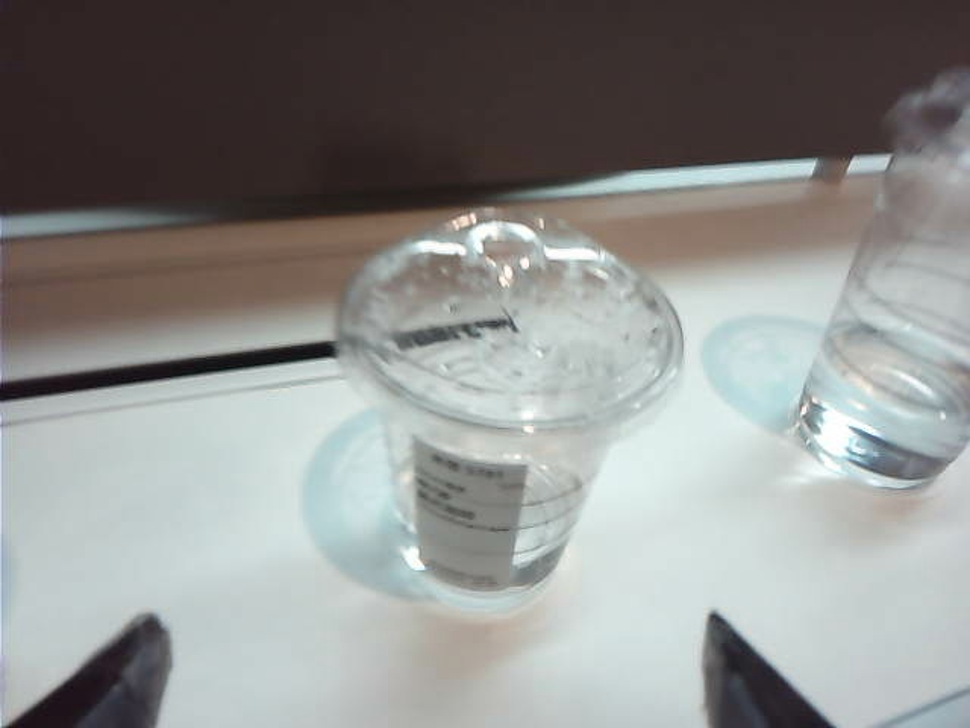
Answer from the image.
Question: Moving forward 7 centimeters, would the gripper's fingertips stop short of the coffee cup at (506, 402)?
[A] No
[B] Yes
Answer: B

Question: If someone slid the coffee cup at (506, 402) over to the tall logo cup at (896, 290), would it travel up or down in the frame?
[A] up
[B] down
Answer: A

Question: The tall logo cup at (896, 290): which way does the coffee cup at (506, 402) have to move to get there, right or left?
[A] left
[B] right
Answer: B

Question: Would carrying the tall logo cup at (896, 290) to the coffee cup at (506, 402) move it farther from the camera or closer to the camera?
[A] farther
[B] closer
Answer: B

